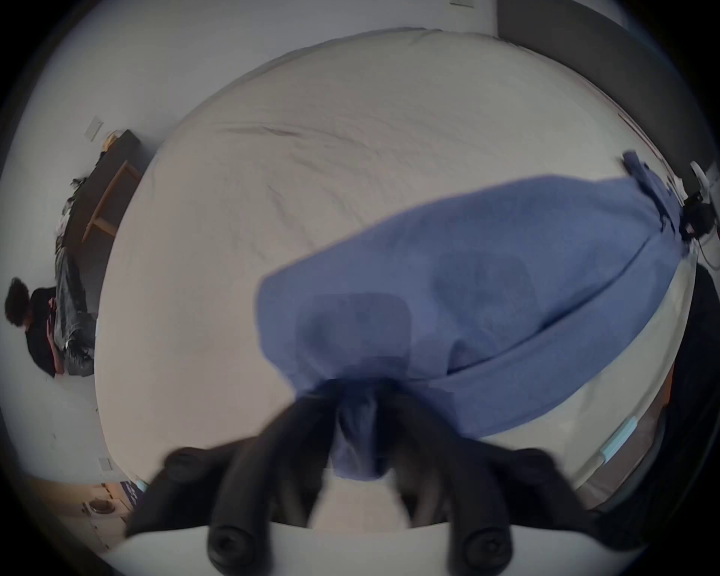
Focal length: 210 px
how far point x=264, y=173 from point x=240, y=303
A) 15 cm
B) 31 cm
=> A)
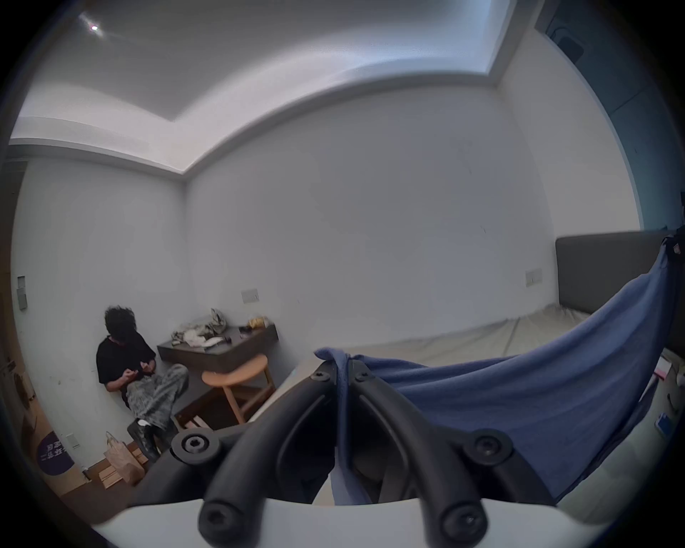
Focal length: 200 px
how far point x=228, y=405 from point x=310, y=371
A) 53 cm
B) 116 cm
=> B)
